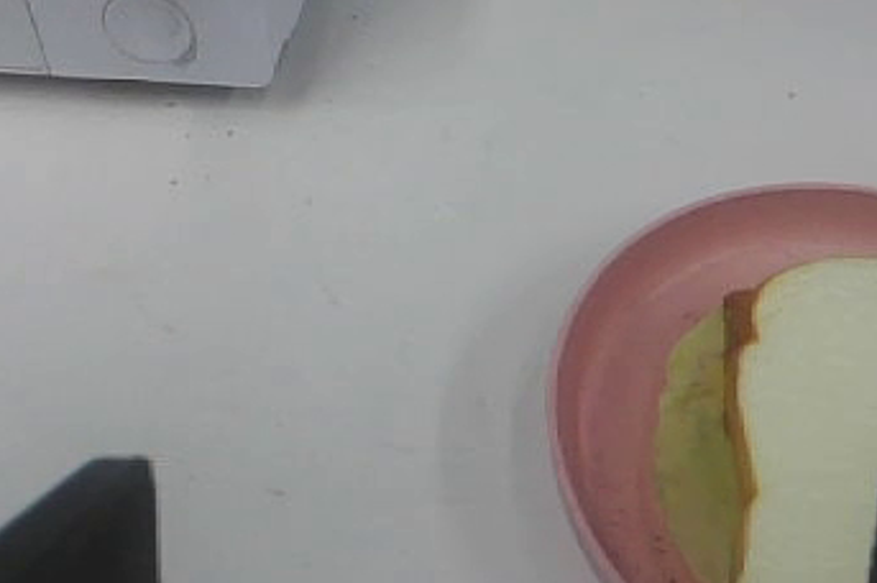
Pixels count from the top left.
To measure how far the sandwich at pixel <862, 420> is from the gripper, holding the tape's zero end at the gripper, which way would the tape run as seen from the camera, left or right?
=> right
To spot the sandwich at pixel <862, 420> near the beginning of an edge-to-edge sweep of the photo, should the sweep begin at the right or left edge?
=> right
